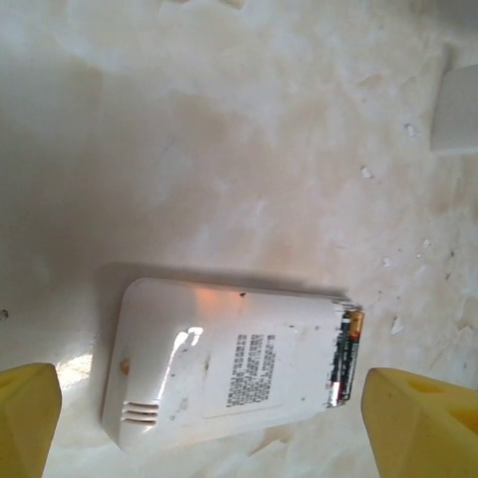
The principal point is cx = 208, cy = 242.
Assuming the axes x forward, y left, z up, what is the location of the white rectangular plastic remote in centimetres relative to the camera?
(13.2, -0.6, -4.1)
